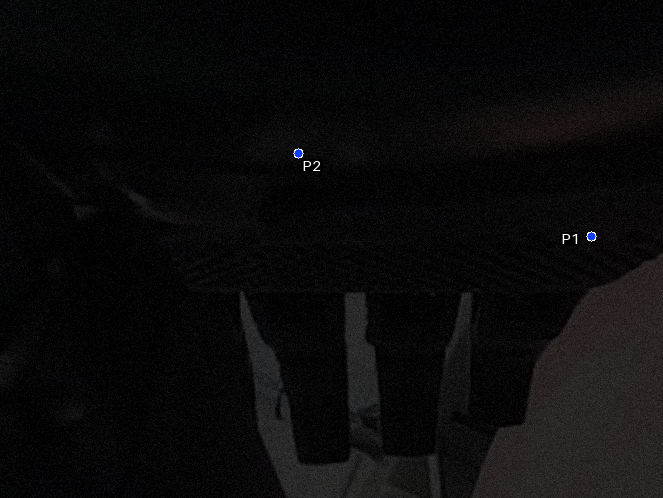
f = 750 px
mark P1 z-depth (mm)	77
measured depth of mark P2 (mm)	56
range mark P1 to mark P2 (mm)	36
